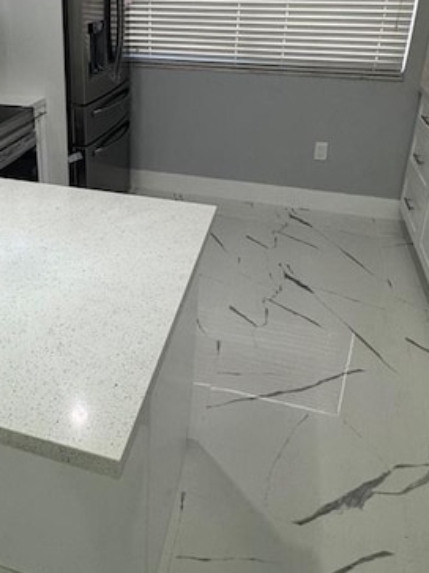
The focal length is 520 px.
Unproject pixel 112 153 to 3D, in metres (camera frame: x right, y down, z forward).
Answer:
(-0.67, -0.89, 3.24)

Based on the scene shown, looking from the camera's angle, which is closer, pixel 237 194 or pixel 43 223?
pixel 43 223

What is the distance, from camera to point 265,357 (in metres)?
2.51

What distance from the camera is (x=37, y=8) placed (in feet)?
7.67

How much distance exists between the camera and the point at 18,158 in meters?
2.43

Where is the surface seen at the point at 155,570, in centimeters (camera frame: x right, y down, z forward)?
(-20, 76, 165)

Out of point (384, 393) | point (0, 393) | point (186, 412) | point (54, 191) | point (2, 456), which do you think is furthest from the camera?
point (384, 393)

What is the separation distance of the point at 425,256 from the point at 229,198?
4.46 feet

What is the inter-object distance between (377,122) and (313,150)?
429mm

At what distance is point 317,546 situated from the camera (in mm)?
1827

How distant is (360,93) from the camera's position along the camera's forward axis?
133 inches

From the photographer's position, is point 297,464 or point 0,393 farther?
point 297,464

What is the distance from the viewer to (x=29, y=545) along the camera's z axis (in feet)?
4.92

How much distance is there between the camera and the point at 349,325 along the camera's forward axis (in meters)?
2.77

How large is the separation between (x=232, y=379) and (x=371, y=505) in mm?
640

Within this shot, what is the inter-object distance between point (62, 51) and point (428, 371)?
89.6 inches

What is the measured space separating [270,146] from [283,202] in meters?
0.43

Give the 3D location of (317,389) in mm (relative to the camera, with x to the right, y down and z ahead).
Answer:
(384, 372, 2390)

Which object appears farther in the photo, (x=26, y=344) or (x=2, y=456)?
(x=2, y=456)

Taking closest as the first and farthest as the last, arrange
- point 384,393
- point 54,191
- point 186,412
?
point 54,191
point 186,412
point 384,393

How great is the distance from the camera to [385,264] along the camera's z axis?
3.27 metres

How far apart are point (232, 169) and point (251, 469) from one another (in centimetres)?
228

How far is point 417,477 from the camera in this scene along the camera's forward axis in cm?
210
